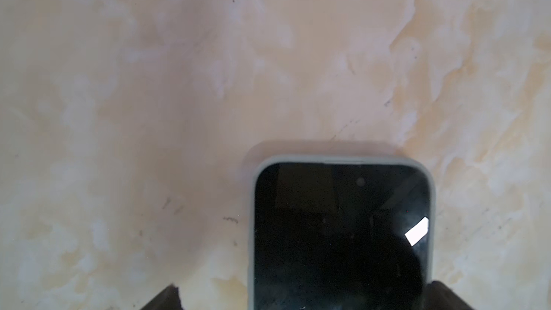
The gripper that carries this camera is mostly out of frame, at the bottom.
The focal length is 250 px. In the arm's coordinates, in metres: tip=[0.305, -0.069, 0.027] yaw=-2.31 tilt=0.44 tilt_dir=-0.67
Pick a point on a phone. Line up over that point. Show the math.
Phone: at (341, 235)
Where the gripper would land: (301, 276)
Offset right in the picture: about 0.017 m
Offset up in the picture: about 0.017 m
Picture right, in the arm's axes = (cos(yaw), sin(yaw)) = (cos(-2.31), sin(-2.31)) = (-0.674, -0.739)
Picture up, in the arm's axes = (-sin(yaw), cos(yaw)) = (0.739, -0.674)
Move = offset right * picture right + offset up * picture up = 0.017 * (-0.674, -0.739) + 0.017 * (0.739, -0.674) = (0.001, -0.024) m
Target = tip + move = (0.305, -0.069) + (0.001, -0.024) = (0.306, -0.093) m
Distance to move = sqrt(0.001^2 + (-0.024)^2) = 0.024 m
Lined up already (within 0.02 m)? 0.024 >= 0.02, so no
